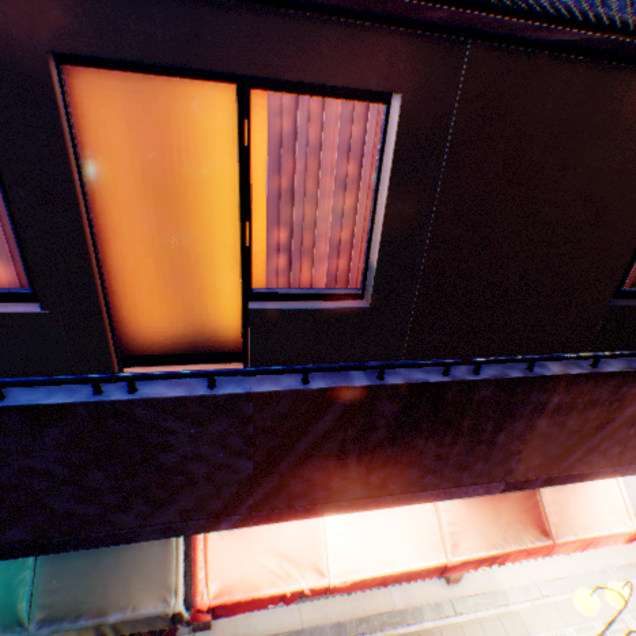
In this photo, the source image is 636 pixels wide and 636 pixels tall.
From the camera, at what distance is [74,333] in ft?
11.5

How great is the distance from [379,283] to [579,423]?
1926 mm

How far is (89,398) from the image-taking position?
230cm

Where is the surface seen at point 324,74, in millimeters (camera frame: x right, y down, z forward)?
(52, -1574, 2981)

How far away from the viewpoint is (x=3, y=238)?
343 cm

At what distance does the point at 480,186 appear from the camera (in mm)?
3519

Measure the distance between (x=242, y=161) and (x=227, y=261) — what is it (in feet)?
3.12

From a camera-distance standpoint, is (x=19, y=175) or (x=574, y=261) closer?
(x=19, y=175)

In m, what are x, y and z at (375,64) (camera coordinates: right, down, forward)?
(0.39, -1.66, 3.00)

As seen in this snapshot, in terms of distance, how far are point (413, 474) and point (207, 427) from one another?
1.53 meters

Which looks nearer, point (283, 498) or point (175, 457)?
point (175, 457)

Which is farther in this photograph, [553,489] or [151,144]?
[553,489]

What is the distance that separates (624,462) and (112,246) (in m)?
4.67

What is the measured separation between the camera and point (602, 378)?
9.59 feet

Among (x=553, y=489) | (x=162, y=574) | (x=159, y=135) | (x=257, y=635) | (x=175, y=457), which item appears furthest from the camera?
(x=257, y=635)

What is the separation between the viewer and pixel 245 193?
133 inches

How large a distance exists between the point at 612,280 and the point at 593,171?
1.21 m

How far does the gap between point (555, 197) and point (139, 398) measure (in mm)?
3567

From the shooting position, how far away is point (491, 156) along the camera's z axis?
3421mm

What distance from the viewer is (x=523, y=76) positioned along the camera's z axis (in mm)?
3188

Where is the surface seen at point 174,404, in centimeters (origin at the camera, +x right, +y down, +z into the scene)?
(-77, 48, 238)

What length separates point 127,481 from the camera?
102 inches

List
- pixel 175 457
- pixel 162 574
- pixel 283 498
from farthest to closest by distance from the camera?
pixel 162 574, pixel 283 498, pixel 175 457
